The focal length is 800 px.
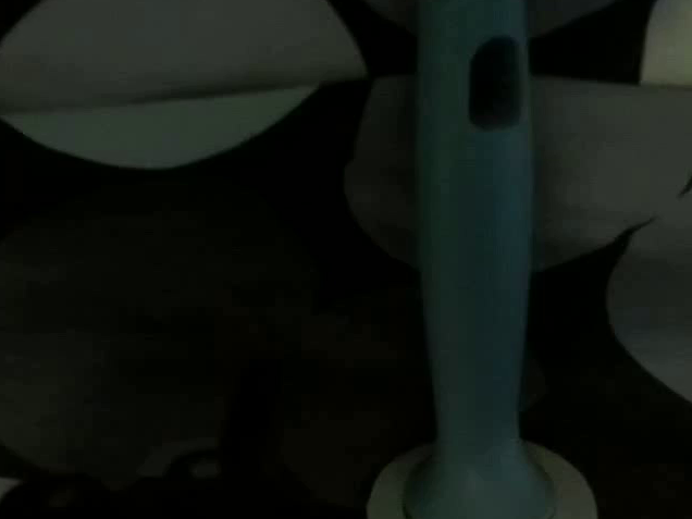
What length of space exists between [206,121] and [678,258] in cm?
12.5

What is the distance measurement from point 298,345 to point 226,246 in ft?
0.106

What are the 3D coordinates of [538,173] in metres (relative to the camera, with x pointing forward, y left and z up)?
(0.189, -0.045, 0.020)

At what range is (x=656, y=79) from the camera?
0.608 ft

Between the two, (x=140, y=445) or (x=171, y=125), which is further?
(x=140, y=445)

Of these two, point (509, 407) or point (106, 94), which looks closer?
point (106, 94)

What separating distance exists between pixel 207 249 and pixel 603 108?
0.314 ft

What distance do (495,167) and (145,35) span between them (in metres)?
0.076

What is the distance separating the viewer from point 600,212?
0.647ft

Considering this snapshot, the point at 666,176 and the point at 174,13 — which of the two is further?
the point at 666,176

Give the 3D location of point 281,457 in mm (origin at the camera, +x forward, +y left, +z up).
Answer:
(210, 17, -53)

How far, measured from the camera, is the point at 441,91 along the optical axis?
0.163 m

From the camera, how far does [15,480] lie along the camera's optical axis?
0.195m

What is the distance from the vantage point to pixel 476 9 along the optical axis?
158 mm

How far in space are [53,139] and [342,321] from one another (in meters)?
0.078

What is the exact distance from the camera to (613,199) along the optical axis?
7.72 inches

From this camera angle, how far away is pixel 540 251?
201 mm

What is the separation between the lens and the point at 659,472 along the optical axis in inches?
9.45

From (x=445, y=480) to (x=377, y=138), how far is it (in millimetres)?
89

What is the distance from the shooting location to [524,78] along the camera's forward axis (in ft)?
0.537

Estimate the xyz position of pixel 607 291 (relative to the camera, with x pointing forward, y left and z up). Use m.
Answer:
(0.209, -0.068, -0.008)
